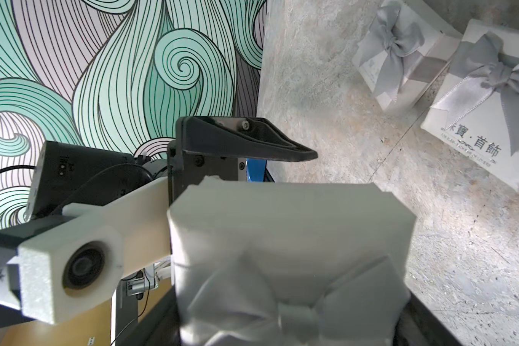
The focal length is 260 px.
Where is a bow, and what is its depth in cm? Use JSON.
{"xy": [366, 310], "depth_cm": 7.0}
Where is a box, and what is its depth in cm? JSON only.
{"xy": [478, 135], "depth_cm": 16.2}
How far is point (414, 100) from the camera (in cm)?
23.0
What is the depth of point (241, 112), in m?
0.745
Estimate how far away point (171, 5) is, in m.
0.583
